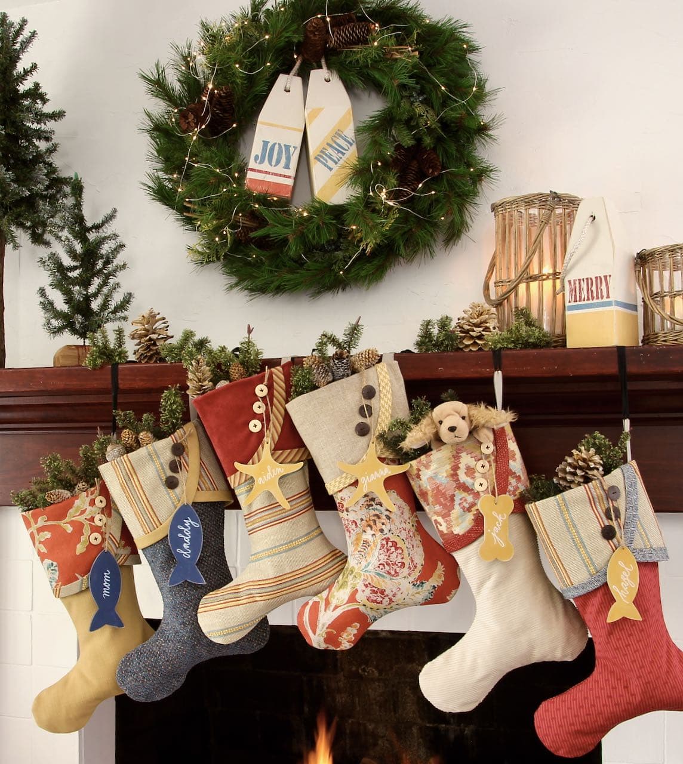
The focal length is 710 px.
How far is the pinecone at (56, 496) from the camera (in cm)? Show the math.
Edge pixels: (45, 499), (71, 492)
True size ≈ 5.0 cm
Size in the image = √((71 − 45)² + (499 − 492)²) = 27 px
Depth = focal length × true size / size in the image = 710 × 5.0 / 27 = 131.5 cm
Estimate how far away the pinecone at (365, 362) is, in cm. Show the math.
Edge pixels: (350, 368), (381, 354)
True size ≈ 5.7 cm
Size in the image = √((381 − 350)² + (368 − 354)²) = 34 px
Depth = focal length × true size / size in the image = 710 × 5.7 / 34 = 119.0 cm
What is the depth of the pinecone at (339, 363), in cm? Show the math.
Edge pixels: (341, 349), (341, 379)
True size ≈ 5.2 cm
Size in the image = 379 − 349 = 30 px
Depth = focal length × true size / size in the image = 710 × 5.2 / 30 = 123.1 cm
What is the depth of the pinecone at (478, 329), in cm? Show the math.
Edge pixels: (475, 302), (475, 351)
True size ≈ 8.4 cm
Size in the image = 351 − 302 = 49 px
Depth = focal length × true size / size in the image = 710 × 8.4 / 49 = 121.7 cm
